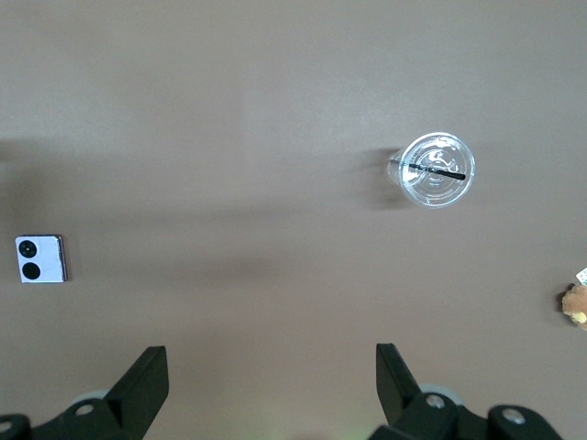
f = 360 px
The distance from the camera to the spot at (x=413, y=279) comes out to six hundred twenty-five millimetres.
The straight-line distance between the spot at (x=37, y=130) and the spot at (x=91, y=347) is four hundred one millimetres.
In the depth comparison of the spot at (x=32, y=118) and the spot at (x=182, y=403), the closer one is the spot at (x=32, y=118).
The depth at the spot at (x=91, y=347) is six hundred sixty-three millimetres.
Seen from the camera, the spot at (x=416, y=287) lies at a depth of six hundred twenty-seven millimetres.
